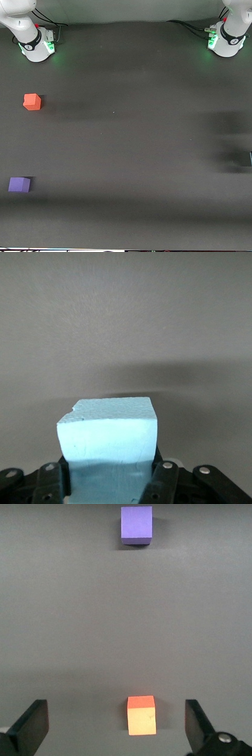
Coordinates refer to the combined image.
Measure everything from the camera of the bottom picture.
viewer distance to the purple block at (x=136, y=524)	46 cm
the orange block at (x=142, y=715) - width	6 cm
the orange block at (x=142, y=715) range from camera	51 cm
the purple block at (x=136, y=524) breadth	6 cm
